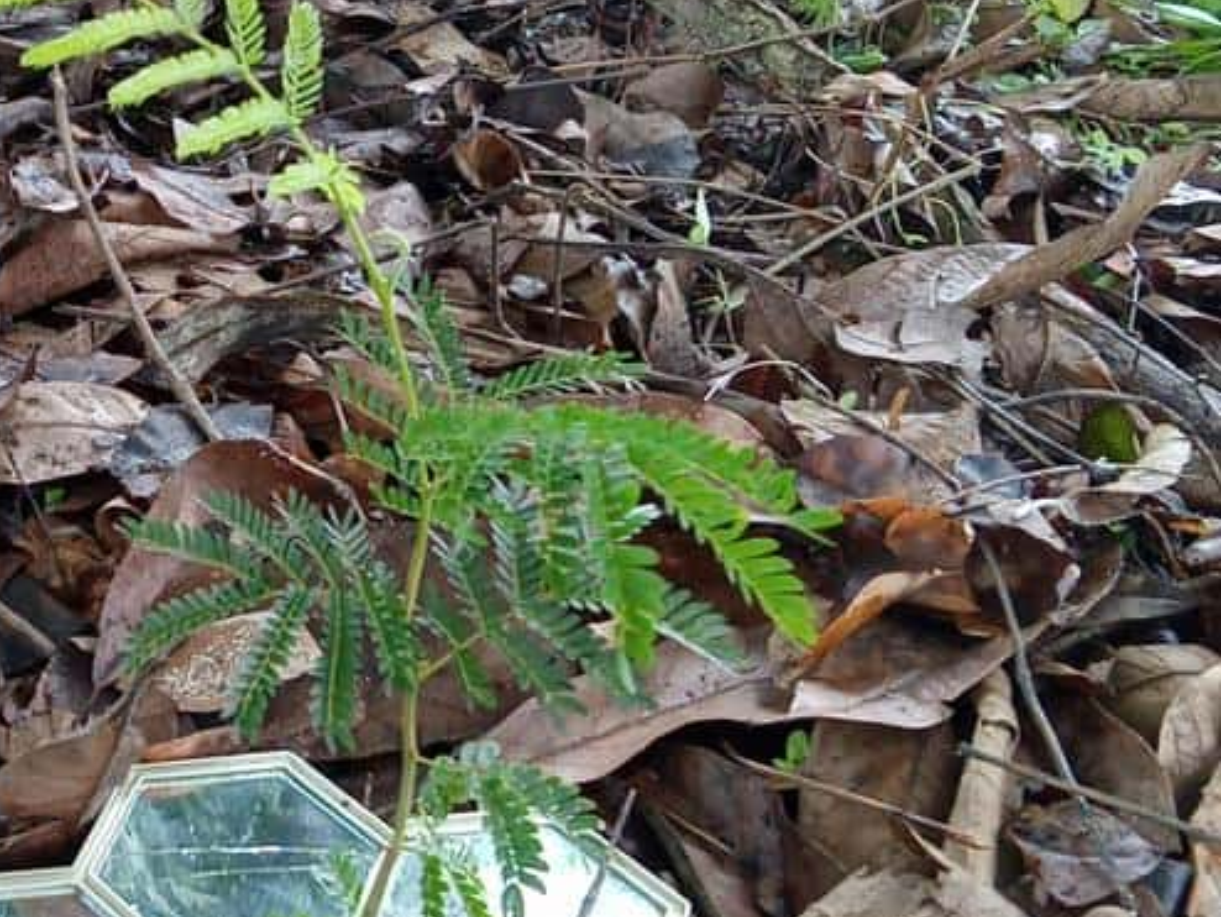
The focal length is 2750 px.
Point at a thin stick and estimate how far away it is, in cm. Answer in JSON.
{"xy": [119, 270], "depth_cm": 96.3}
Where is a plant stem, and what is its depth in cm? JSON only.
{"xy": [396, 834], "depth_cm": 73.2}
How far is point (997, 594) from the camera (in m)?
0.871
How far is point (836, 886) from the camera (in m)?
0.824
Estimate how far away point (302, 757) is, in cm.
85.4
